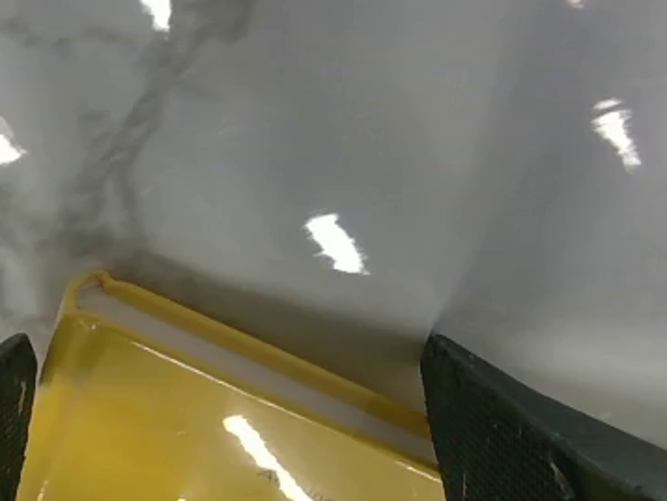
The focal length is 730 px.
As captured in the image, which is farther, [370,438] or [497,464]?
[370,438]

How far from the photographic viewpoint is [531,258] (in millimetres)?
130

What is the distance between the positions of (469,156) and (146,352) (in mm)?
64

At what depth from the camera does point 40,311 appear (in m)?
0.139

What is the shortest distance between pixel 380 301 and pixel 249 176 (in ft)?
0.123

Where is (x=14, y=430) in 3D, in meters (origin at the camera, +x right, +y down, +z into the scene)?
(-0.059, 0.033, 0.128)

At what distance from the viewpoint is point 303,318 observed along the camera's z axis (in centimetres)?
14.1

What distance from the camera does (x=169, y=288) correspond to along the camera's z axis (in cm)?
13.4

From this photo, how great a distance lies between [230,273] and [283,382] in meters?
0.023

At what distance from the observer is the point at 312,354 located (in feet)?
0.484

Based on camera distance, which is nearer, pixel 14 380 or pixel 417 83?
pixel 417 83

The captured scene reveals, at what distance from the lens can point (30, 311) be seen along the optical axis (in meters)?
0.139

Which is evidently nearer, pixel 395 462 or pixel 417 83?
pixel 417 83

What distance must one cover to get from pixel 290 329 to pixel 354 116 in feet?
0.166

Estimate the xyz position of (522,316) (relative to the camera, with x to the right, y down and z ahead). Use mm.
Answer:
(34, 12, 141)

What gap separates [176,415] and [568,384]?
7.9cm

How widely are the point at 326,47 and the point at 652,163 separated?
5.3cm

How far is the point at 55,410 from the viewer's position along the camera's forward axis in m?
0.140

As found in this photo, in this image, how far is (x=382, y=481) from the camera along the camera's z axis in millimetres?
146

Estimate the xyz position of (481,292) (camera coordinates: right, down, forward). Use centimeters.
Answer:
(2.6, 0.8, 13.6)

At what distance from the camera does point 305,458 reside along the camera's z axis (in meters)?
0.143
